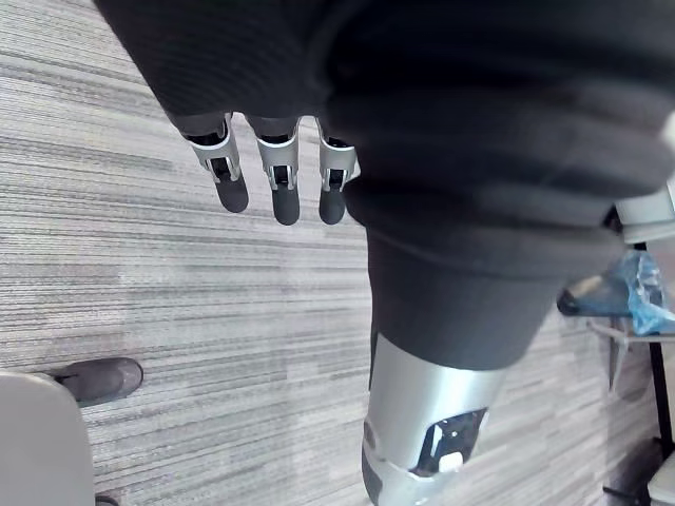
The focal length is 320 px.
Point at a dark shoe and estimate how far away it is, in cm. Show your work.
Location: (103, 380)
Endpoints: (93, 360), (101, 402)
Size in pixels = √((101 - 93)² + (402 - 360)²) = 43 px
Physical size ≈ 6.4 cm
Depth = focal length · physical size / size in pixels = 320 · 6.4 / 43 = 47.6 cm
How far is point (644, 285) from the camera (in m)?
1.176
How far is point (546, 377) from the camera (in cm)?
111.6
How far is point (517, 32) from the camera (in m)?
0.046
